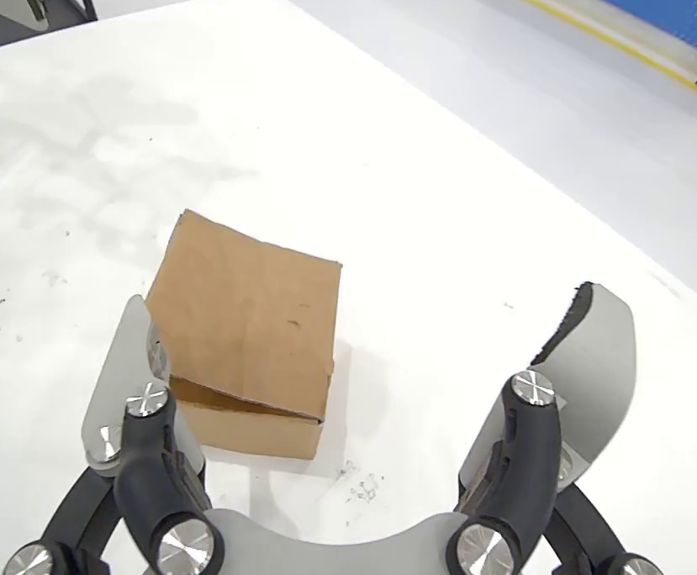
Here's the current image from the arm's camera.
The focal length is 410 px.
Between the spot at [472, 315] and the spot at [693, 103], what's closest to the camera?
The spot at [472, 315]
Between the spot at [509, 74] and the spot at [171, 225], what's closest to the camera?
The spot at [171, 225]
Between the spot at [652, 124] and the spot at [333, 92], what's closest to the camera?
The spot at [333, 92]
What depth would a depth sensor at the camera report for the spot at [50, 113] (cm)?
Roughly 36.8 cm
